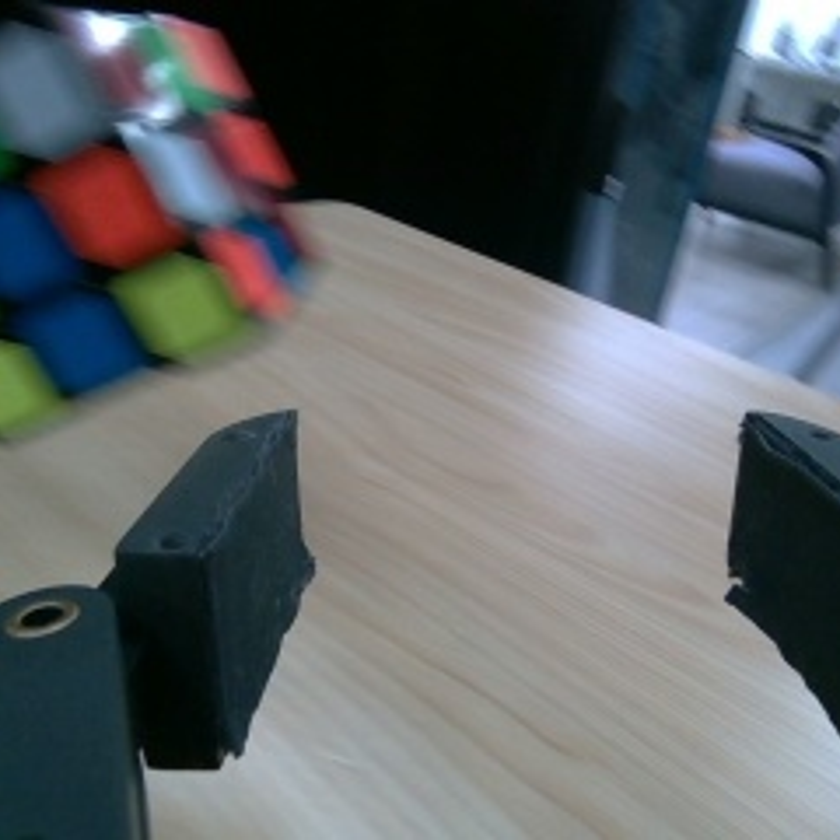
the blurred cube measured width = 1.5 centimeters
